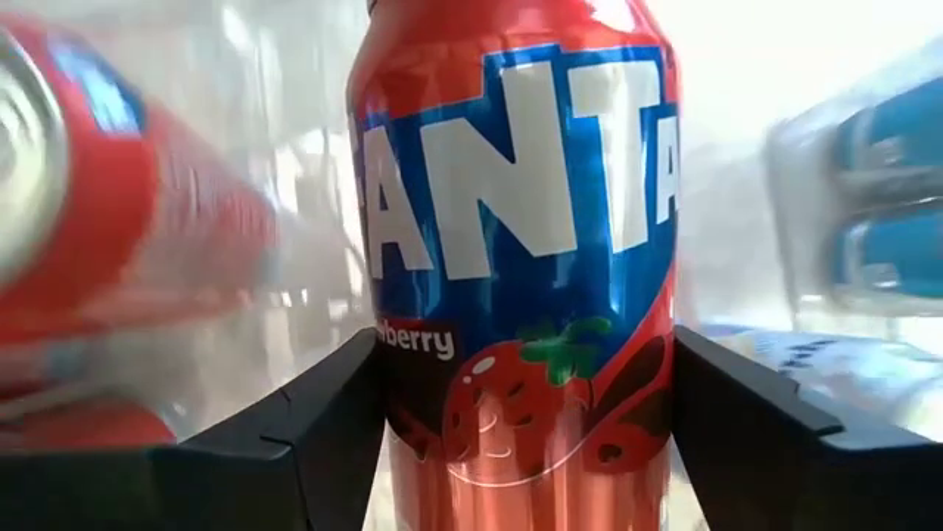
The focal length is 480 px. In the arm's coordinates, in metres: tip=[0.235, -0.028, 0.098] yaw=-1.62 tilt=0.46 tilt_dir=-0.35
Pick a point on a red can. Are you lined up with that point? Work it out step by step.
Red can: pixel (519, 238)
Spot straight below the gripper: (527, 347)
Error right in the image ≈ -0.010 m
Error up in the image ≈ 0.020 m
Image right, in the arm's axes = (cos(yaw), sin(yaw)) = (cos(-1.62), sin(-1.62)) = (-0.049, -0.999)
Image up, in the arm's axes = (-sin(yaw), cos(yaw)) = (0.999, -0.049)
Move = error right × image right + error up × image up = -0.010 × (-0.049, -0.999) + 0.020 × (0.999, -0.049) = (0.020, 0.009) m
Goal = tip + move = (0.235, -0.028) + (0.020, 0.009) = (0.255, -0.019) m
Distance to move = √(0.020² + 0.009²) = 0.022 m
Lined up (within 0.02 m)? 0.022 ≥ 0.02, so no
